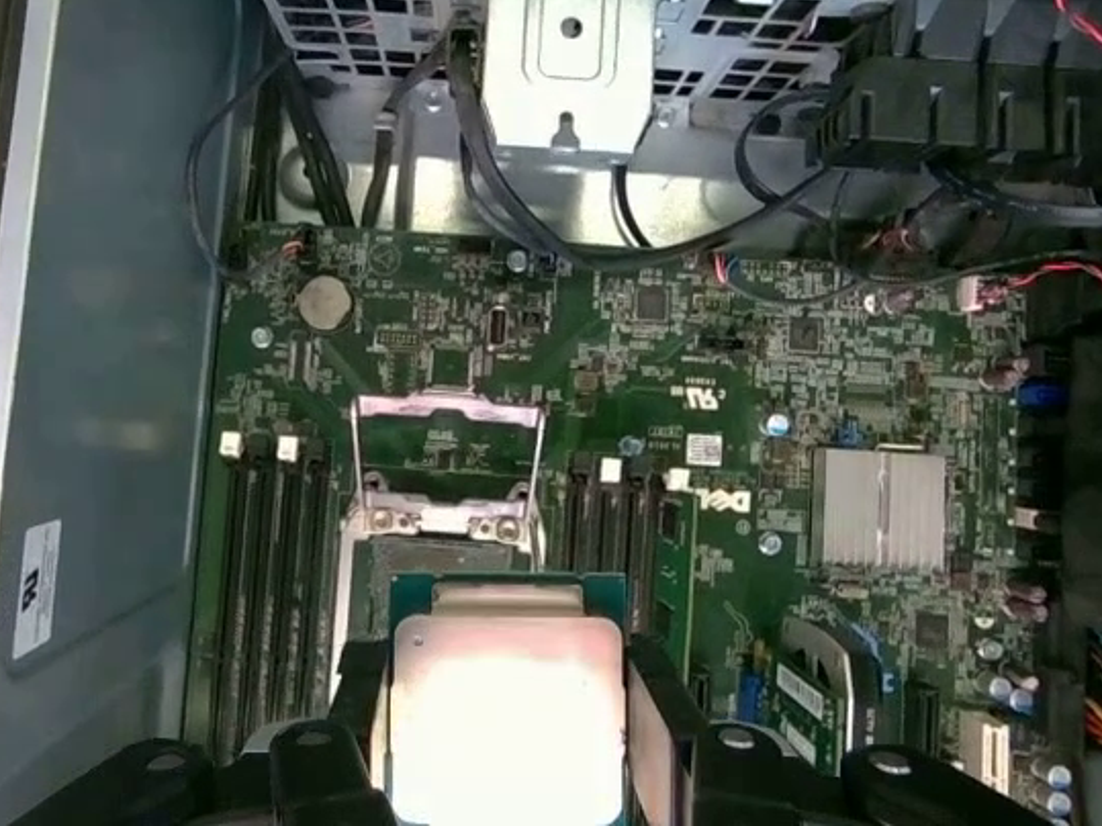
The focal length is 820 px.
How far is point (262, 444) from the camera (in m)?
0.28
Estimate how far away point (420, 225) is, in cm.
32.5
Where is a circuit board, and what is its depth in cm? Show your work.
Pixel: (698, 397)
Edges: (205, 490), (1011, 490)
Span in the image = 1011 − 205 = 806 px
Real span ≈ 30.0 cm
Depth = focal length × real span ÷ span in the image = 820 × 30.0 ÷ 806 = 30.5 cm
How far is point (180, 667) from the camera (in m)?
0.30
